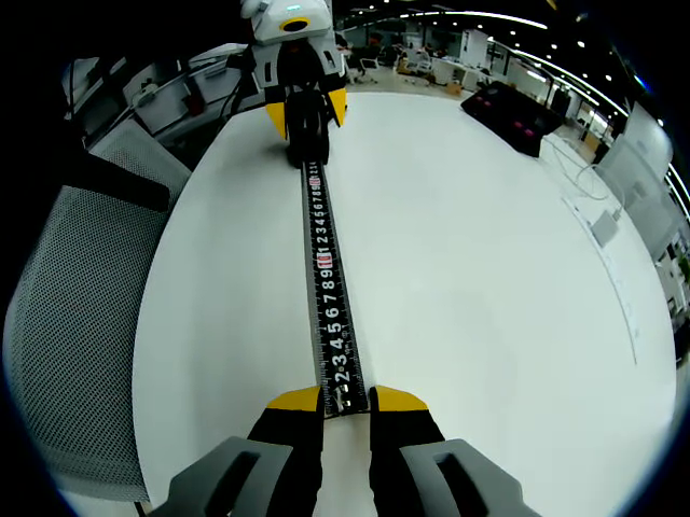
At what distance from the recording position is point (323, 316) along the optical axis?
14.6 centimetres

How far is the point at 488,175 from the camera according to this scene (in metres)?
0.236

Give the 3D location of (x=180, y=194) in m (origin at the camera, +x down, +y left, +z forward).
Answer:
(-0.122, 0.253, 0.263)

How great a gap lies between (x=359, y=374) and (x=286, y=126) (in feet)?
0.878

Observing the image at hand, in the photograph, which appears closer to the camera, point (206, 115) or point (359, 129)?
point (359, 129)

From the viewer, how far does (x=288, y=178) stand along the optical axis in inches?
9.13

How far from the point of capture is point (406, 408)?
7.7 cm

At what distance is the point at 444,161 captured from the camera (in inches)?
9.63

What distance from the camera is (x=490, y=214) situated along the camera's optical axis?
198 mm

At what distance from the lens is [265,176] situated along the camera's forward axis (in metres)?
0.238

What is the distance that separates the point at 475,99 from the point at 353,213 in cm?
52.4

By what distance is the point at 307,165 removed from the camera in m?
0.234

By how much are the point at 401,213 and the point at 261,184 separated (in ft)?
0.509

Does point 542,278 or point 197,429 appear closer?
point 197,429

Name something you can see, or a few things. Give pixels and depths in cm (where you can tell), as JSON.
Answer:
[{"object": "grey mesh chair", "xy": [76, 323]}, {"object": "case", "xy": [306, 129], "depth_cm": 21.5}]

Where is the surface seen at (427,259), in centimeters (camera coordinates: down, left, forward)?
(-1.2, -6.3, 17.1)

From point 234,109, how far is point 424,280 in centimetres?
109.1

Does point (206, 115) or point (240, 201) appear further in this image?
point (206, 115)
